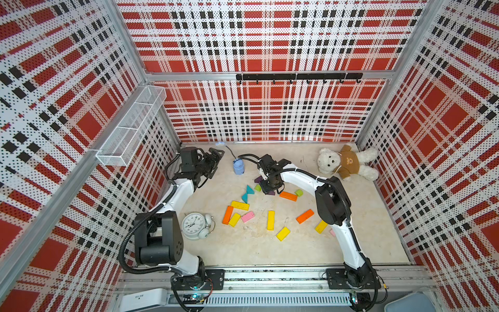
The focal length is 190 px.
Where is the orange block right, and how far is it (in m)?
(302, 218), 0.908 m
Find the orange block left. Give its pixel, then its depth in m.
(229, 211), 0.935 m
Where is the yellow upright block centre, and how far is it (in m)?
(271, 226), 0.881 m
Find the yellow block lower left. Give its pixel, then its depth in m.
(236, 217), 0.909 m
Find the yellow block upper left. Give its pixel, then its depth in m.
(243, 206), 0.942 m
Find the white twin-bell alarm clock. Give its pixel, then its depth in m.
(197, 226), 0.847 m
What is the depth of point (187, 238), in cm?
84.6
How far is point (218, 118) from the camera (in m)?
1.150
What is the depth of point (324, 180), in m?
0.607
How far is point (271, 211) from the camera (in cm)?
94.1
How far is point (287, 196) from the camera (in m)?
0.986
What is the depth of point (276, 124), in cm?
120.1
